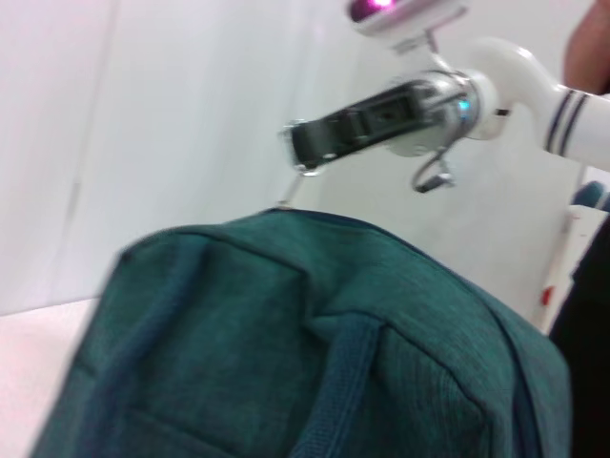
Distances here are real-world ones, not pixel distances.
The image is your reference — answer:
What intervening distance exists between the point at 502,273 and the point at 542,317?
14.2cm

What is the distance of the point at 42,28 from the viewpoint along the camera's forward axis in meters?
0.52

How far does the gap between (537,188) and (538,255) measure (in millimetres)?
170

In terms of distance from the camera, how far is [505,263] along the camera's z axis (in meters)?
1.50

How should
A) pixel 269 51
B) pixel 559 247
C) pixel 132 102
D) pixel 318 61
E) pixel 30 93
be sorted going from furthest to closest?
pixel 559 247 → pixel 318 61 → pixel 269 51 → pixel 132 102 → pixel 30 93

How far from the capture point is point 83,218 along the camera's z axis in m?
0.66

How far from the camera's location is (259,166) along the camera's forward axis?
1.09 metres

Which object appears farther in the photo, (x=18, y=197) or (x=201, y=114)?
(x=201, y=114)

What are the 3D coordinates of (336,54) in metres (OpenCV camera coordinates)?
(0.086, -0.406, 1.336)

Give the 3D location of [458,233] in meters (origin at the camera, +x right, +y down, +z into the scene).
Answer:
(0.416, 0.004, 1.518)

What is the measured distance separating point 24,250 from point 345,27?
955 millimetres

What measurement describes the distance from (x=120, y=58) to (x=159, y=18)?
0.08m

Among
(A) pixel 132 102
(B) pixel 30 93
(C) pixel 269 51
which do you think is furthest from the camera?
(C) pixel 269 51

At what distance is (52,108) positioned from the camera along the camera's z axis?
1.840 feet

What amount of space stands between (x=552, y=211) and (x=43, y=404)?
1.34 metres

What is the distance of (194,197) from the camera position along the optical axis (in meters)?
0.89

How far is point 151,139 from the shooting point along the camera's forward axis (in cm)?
73.1

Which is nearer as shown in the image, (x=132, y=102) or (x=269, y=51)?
(x=132, y=102)

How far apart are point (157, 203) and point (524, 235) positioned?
3.410ft

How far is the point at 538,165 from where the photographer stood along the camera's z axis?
1475 millimetres

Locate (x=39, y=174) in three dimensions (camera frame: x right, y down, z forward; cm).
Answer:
(-25.3, -5.6, 57.1)

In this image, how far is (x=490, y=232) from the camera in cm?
150.5
